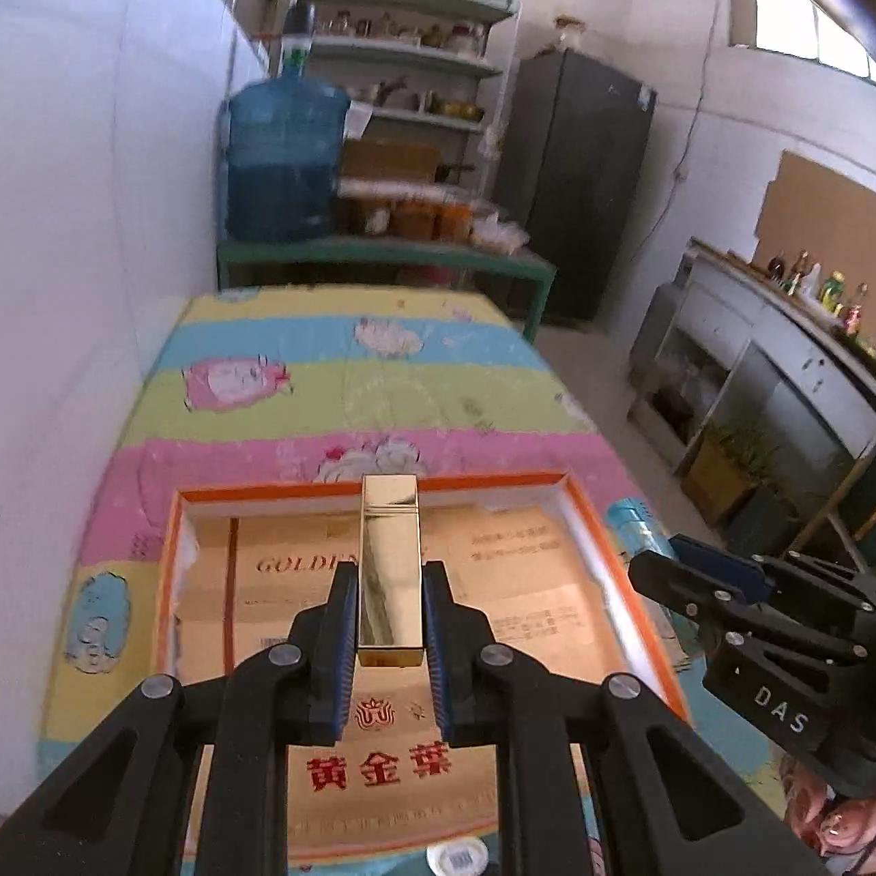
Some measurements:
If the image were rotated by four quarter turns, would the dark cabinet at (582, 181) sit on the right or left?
right

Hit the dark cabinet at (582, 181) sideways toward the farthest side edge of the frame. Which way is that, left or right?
left

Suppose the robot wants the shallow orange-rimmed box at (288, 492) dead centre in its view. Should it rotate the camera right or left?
left

